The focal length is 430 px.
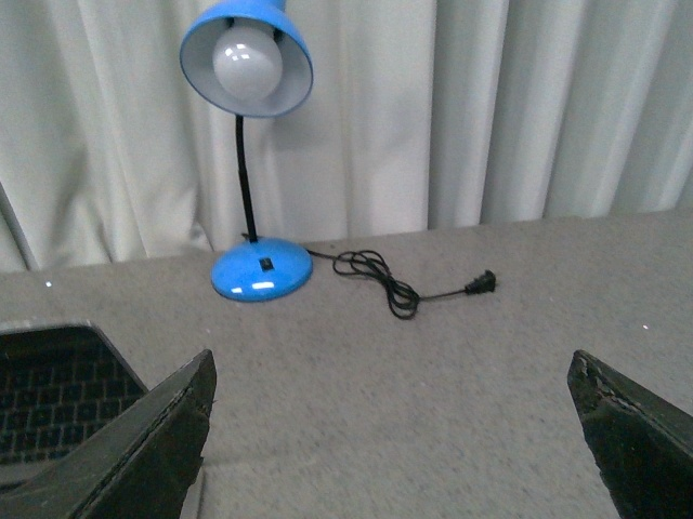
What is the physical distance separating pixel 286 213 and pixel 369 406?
0.33 m

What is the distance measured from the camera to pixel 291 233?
662mm

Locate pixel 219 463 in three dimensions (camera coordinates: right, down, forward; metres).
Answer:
(-0.107, 0.168, 0.361)

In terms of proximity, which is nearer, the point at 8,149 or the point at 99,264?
the point at 8,149

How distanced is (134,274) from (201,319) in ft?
0.54

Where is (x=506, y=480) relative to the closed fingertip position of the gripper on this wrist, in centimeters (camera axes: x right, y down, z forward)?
(11.9, 15.0, 24.0)

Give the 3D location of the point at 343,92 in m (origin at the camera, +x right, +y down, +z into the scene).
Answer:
(-0.004, -0.231, 0.575)

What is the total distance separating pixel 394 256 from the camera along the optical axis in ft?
2.07

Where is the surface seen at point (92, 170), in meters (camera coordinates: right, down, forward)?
(-0.362, -0.135, 0.609)

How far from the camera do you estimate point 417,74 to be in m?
0.56

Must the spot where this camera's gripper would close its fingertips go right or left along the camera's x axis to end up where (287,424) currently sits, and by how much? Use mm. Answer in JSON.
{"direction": "left", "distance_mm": 62}

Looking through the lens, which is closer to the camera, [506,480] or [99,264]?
[506,480]

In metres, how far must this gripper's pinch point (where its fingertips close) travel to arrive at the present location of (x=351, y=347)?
0.38

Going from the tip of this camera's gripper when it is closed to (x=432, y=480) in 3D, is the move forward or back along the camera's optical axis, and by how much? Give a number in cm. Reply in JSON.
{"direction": "forward", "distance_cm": 24.3}

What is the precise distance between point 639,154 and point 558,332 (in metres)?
0.40

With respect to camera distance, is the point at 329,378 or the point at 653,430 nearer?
the point at 653,430

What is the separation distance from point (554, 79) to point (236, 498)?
62.3 cm

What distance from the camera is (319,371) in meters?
0.45

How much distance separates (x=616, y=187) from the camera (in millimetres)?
692

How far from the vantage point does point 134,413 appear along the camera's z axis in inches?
2.95

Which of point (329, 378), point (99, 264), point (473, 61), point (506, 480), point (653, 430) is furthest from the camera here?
point (99, 264)

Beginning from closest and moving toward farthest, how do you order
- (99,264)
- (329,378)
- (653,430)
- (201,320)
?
1. (653,430)
2. (329,378)
3. (201,320)
4. (99,264)

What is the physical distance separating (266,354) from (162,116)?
32.7cm

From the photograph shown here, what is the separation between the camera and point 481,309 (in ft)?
1.72

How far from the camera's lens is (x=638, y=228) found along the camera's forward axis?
2.212ft

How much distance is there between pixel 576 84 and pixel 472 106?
16.4 centimetres

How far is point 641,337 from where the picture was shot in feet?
1.55
